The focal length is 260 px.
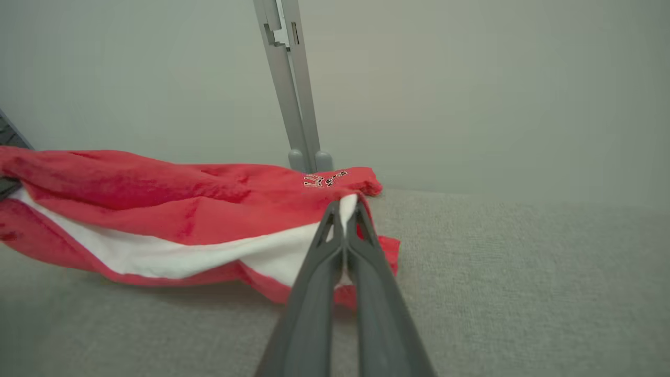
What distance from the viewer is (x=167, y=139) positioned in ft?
2.264

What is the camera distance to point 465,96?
1.528ft

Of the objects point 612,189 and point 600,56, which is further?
point 612,189

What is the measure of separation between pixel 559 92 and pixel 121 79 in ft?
3.020

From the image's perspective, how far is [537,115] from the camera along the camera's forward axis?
0.459 metres

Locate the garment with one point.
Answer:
[156,209]

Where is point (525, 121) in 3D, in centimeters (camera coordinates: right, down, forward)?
(35.3, -12.3, 47.0)

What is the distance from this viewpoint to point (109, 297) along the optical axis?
20.6 centimetres

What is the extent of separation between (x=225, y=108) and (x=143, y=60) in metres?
0.203

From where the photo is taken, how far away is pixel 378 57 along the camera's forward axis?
45.4cm

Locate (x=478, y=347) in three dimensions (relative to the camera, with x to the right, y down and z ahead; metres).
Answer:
(0.090, 0.100, 0.159)

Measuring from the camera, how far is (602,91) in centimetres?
41.1

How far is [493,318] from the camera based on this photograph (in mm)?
172

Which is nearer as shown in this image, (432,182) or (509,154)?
(509,154)

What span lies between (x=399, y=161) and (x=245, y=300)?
465mm

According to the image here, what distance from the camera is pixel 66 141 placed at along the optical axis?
0.788 m

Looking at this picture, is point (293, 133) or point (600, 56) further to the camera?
point (293, 133)

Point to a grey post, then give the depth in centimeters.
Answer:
(293,78), 51.5 centimeters

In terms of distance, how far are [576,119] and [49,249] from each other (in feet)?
2.330
